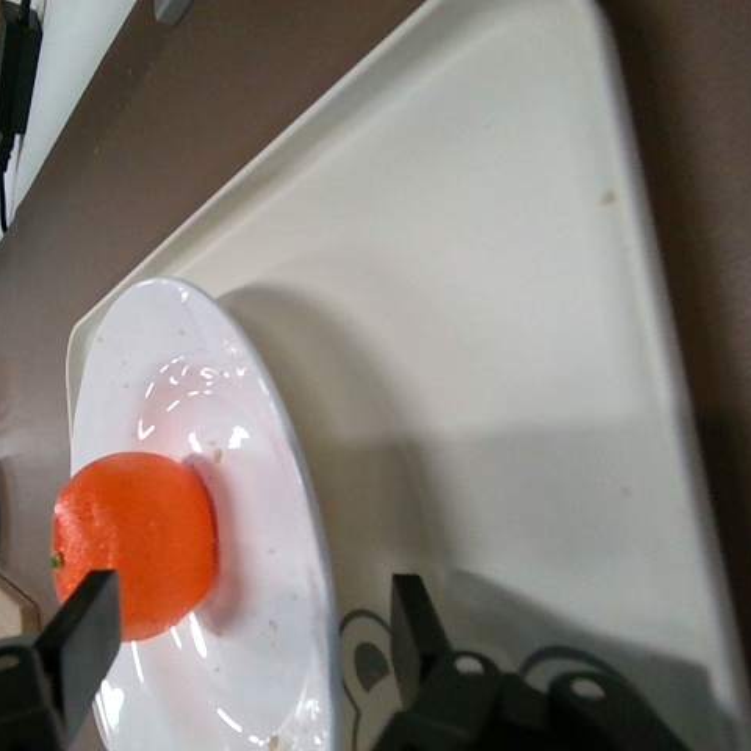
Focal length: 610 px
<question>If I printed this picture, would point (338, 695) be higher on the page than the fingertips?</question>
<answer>no</answer>
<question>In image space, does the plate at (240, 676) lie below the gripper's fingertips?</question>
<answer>yes</answer>
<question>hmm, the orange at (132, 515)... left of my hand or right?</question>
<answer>left</answer>
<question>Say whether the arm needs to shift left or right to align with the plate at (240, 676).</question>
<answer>left</answer>
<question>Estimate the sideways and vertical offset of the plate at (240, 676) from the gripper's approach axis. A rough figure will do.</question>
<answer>left 1 cm, down 7 cm</answer>
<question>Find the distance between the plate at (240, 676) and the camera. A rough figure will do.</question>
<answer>25 cm</answer>
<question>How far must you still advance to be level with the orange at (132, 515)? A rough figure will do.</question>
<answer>6 cm</answer>
